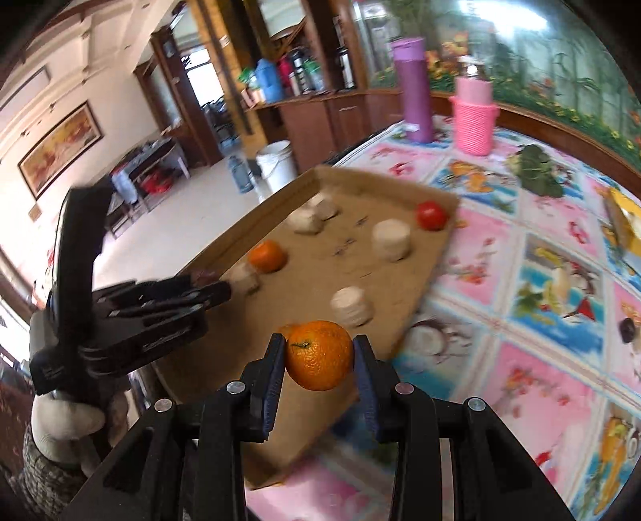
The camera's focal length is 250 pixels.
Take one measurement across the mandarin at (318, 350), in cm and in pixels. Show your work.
True size: about 3.5 cm
Endpoints: (312, 320), (327, 391)
Size in the image = sqrt((327 - 312)^2 + (391 - 320)^2) = 73 px
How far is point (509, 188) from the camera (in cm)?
26.3
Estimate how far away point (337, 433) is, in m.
0.142
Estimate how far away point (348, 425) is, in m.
0.144
